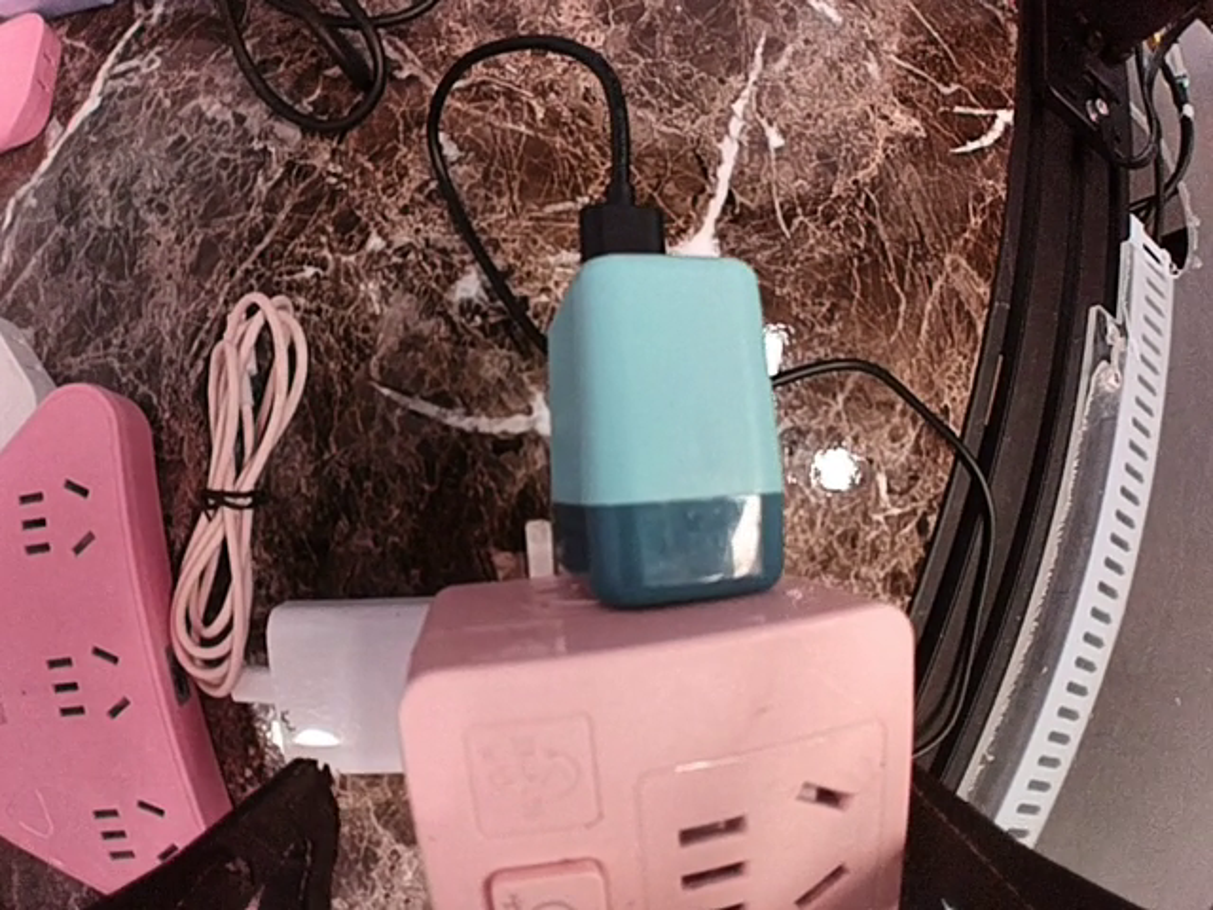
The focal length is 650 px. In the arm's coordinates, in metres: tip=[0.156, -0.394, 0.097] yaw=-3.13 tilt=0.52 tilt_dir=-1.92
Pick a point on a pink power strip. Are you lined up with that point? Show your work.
Pink power strip: pixel (110, 782)
Where the gripper would land: (605, 802)
Error right in the picture ≈ -0.118 m
Error up in the picture ≈ -0.025 m, after correcting for the viewing angle (in raw pixels, the point is above the landing spot)
Picture right, in the arm's axes = (cos(yaw), sin(yaw)) = (cos(-3.13), sin(-3.13)) = (-1.000, -0.012)
Picture up, in the arm's axes = (-sin(yaw), cos(yaw)) = (0.012, -1.000)
Move = error right × picture right + error up × picture up = -0.118 × (-1.000, -0.012) + (-0.025) × (0.012, -1.000) = (0.118, 0.026) m
New position = tip + move = (0.156, -0.394) + (0.118, 0.026) = (0.274, -0.368) m
Length of the move = √(0.118² + 0.026²) = 0.121 m
Lined up (within 0.02 m)? 0.121 ≥ 0.02, so no
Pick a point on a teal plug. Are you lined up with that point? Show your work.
Teal plug: pixel (668, 473)
Where the gripper would land: (605, 802)
Error right in the picture ≈ 0.004 m
Error up in the picture ≈ 0.051 m
Picture right, in the arm's axes = (cos(yaw), sin(yaw)) = (cos(-3.13), sin(-3.13)) = (-1.000, -0.012)
Picture up, in the arm's axes = (-sin(yaw), cos(yaw)) = (0.012, -1.000)
Move = error right × picture right + error up × picture up = 0.004 × (-1.000, -0.012) + 0.051 × (0.012, -1.000) = (-0.003, -0.051) m
New position = tip + move = (0.156, -0.394) + (-0.003, -0.051) = (0.153, -0.445) m
Length of the move = √((-0.003)² + (-0.051)²) = 0.051 m
Lined up (within 0.02 m)? 0.051 ≥ 0.02, so no
